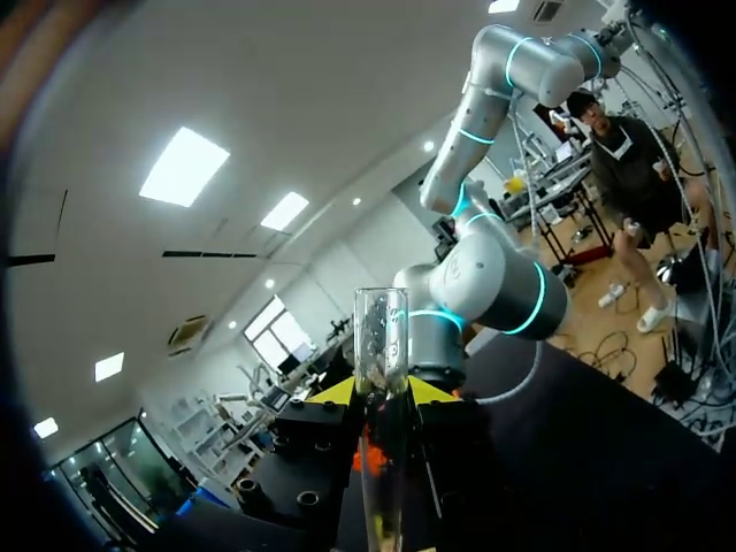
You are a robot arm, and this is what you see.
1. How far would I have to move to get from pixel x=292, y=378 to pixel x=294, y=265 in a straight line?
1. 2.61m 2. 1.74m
1
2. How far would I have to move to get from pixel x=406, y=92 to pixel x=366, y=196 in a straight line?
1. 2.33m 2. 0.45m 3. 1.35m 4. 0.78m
1
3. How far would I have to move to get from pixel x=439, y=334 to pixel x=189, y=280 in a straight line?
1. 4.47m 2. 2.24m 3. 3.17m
3
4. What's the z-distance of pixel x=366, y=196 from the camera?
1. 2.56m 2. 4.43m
2
